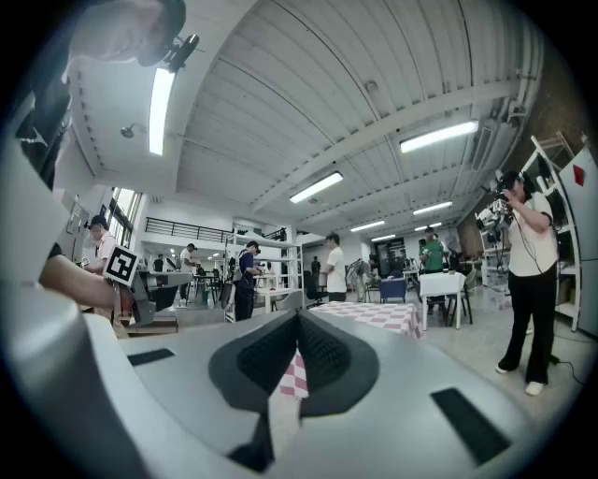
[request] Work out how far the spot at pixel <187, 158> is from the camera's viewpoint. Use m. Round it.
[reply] Measured from the camera, the spot at pixel <187, 158> is 1.8 m away.
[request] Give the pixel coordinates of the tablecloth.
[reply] <378, 317>
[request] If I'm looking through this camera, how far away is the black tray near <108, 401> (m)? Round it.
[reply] There isn't a black tray in this view.
